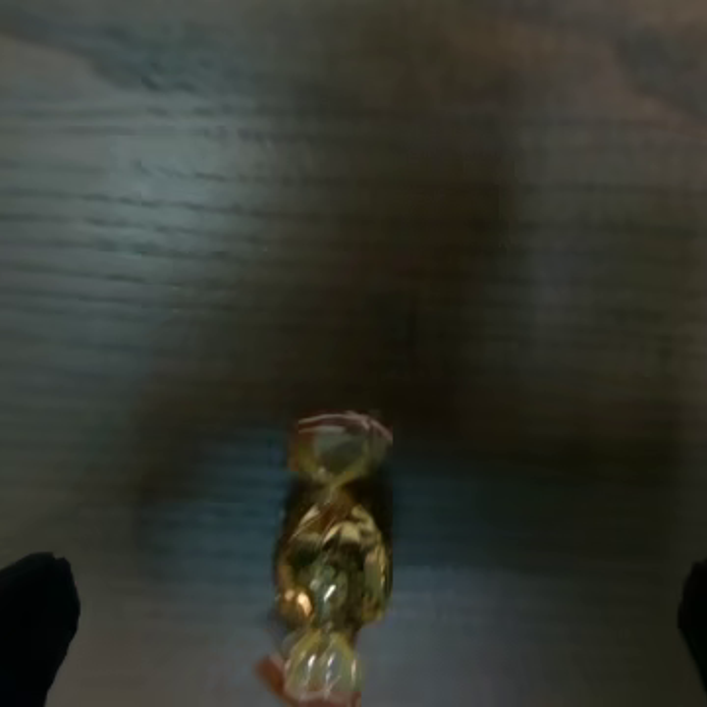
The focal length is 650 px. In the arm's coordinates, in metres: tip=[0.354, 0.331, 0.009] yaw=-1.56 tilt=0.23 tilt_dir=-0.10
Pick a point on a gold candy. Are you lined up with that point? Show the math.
Gold candy: pixel (330, 560)
Where the gripper would land: (389, 505)
Offset right in the picture ≈ -0.010 m
Offset up in the picture ≈ -0.006 m
Picture right, in the arm's axes = (cos(yaw), sin(yaw)) = (cos(-1.56), sin(-1.56)) = (0.011, -1.000)
Picture up, in the arm's axes = (-sin(yaw), cos(yaw)) = (1.000, 0.011)
Move = offset right × picture right + offset up × picture up = -0.010 × (0.011, -1.000) + (-0.006) × (1.000, 0.011) = (-0.006, 0.010) m
Target = tip + move = (0.354, 0.331) + (-0.006, 0.010) = (0.348, 0.341) m
Distance to move = √((-0.006)² + 0.010²) = 0.012 m
Lined up (within 0.02 m)? 0.012 < 0.02, so yes
